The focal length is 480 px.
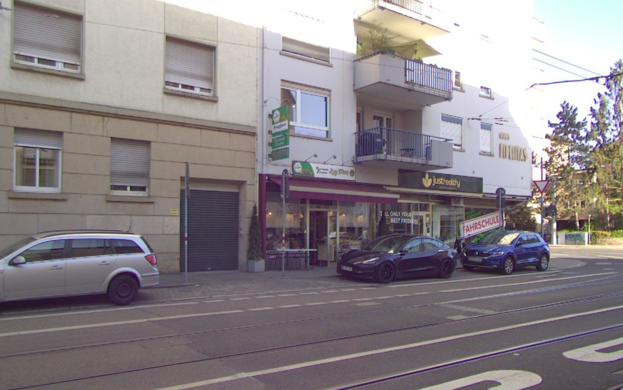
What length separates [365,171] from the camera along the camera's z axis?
65.0 ft

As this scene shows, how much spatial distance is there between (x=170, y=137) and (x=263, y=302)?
23.3ft

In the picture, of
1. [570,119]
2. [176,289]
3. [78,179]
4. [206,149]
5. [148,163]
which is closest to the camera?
[176,289]

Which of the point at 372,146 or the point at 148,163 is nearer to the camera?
the point at 148,163

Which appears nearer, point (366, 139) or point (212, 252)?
point (212, 252)

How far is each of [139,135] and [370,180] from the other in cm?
968

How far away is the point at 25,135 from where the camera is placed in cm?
1246

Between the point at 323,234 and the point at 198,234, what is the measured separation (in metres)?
6.17

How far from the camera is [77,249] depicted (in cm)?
946

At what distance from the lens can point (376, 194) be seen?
62.4ft

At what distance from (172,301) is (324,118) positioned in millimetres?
10816

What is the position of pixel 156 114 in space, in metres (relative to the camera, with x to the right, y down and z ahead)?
(-4.72, -2.35, 14.40)

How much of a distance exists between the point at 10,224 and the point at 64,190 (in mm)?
1559

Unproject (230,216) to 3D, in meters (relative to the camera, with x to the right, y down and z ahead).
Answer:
(-2.80, 0.70, 16.46)

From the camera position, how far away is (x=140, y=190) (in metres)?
14.4

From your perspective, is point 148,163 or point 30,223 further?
point 148,163

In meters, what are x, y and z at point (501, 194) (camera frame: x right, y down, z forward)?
(9.83, -0.03, 25.86)

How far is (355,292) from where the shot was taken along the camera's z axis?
11454mm

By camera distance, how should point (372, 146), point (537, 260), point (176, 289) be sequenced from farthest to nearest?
point (537, 260)
point (372, 146)
point (176, 289)

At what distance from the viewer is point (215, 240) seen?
15.9m

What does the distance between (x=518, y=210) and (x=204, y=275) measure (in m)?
57.6

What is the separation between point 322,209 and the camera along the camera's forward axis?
909 inches

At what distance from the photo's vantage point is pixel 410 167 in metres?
21.5
